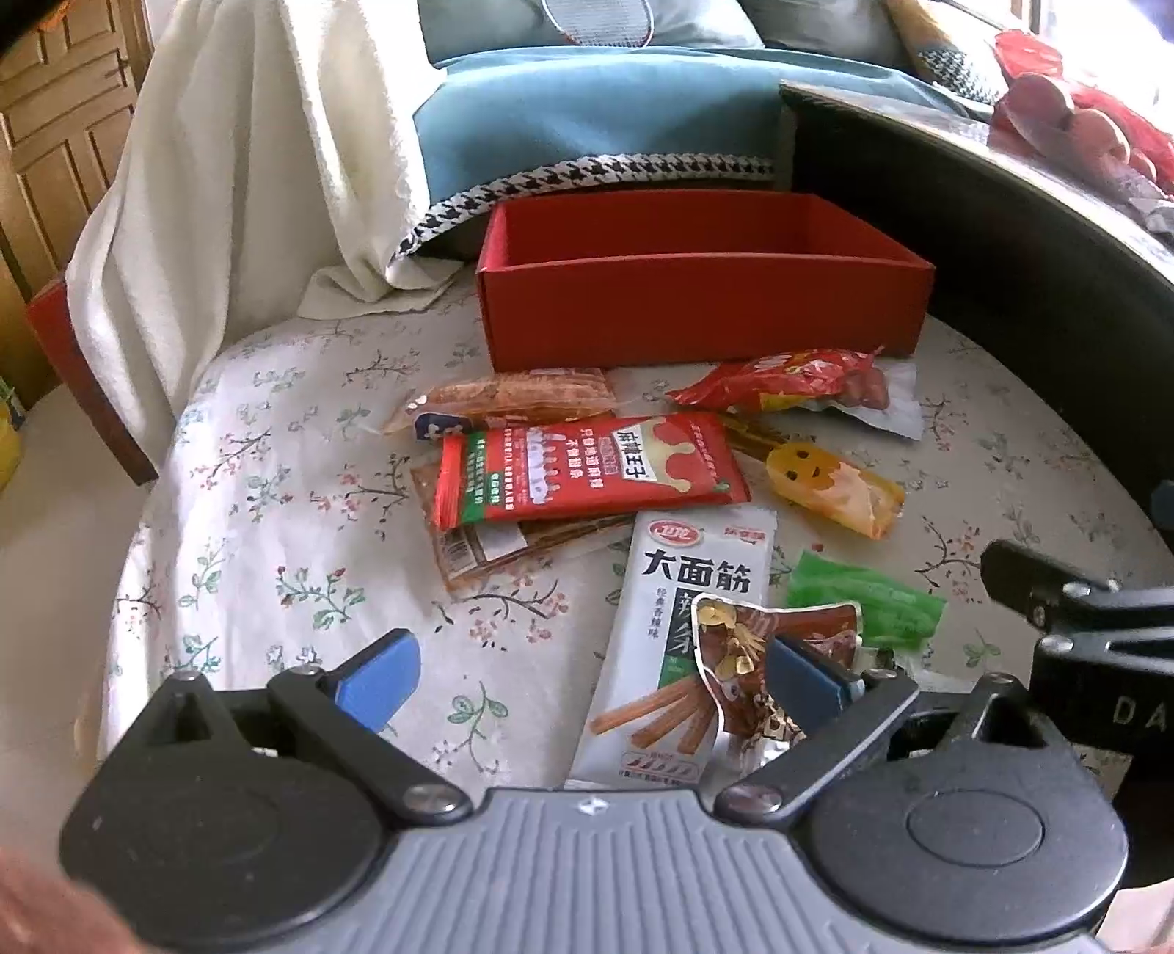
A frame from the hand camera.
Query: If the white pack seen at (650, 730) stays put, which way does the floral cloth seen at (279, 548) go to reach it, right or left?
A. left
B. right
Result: B.
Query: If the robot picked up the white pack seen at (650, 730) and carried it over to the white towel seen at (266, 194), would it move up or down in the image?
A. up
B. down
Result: A.
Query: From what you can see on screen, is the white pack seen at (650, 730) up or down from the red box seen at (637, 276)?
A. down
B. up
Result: A.
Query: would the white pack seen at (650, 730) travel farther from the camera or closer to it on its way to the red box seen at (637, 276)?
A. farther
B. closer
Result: A.
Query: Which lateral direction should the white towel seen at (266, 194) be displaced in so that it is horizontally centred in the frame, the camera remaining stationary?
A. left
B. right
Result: B.
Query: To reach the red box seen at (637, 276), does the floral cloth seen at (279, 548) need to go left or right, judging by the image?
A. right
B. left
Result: A.
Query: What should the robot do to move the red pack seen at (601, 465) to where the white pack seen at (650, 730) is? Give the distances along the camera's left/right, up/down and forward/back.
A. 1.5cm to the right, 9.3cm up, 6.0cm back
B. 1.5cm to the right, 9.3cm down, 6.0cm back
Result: B.
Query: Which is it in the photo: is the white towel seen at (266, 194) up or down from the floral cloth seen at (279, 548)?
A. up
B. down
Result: A.
